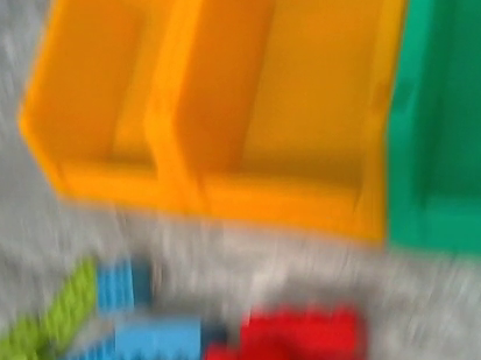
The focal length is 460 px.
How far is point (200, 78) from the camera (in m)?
0.258
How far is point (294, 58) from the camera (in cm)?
30.7
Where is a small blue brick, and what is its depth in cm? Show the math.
Position in the image: (126, 282)
Endpoints: (97, 287), (151, 287)
Apparent size = 151 - 97 = 54 px
True size ≈ 3.8 cm
Distance = focal length · true size / apparent size = 460 · 3.8 / 54 = 32.4 cm
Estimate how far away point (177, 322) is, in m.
0.275
